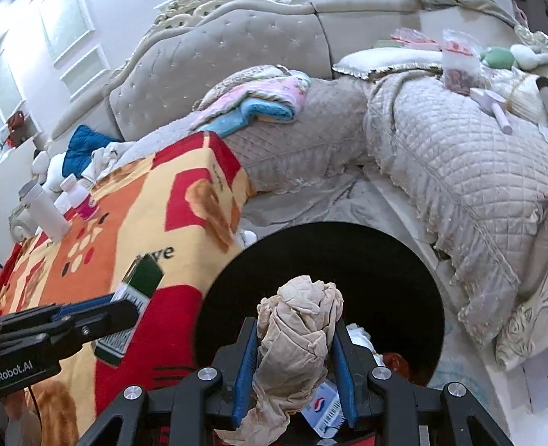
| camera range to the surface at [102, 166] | 124.9 cm |
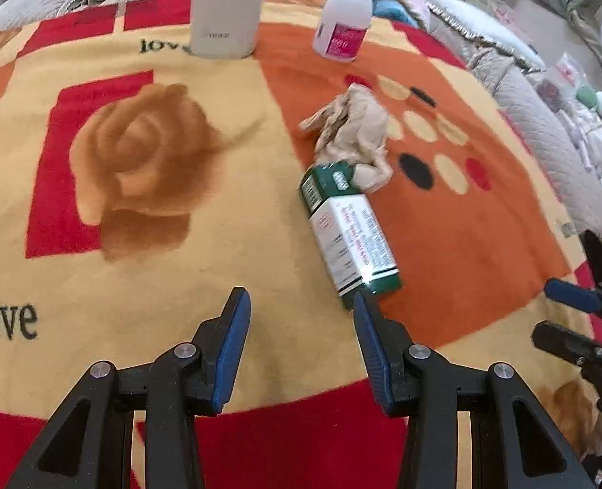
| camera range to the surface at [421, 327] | 15.1 cm |
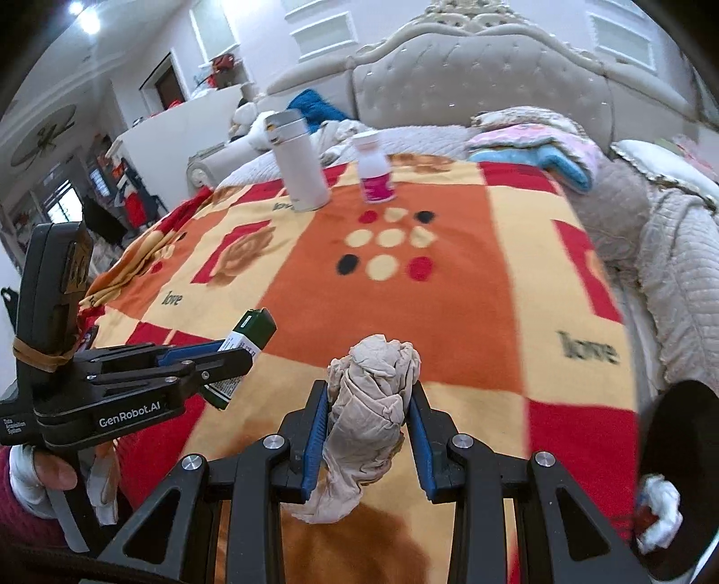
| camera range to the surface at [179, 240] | 48.9 cm |
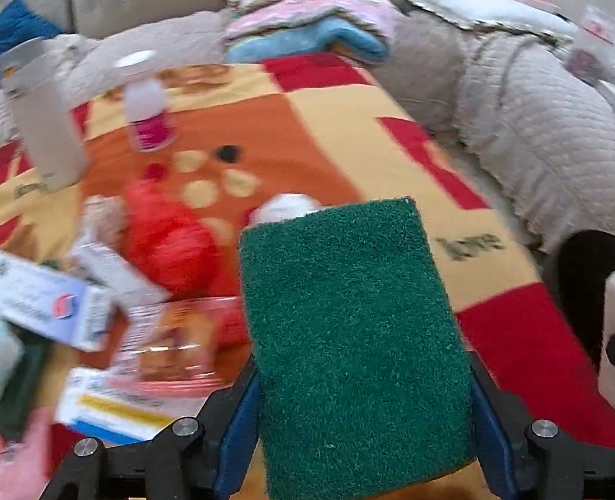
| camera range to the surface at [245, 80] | 45.9 cm |
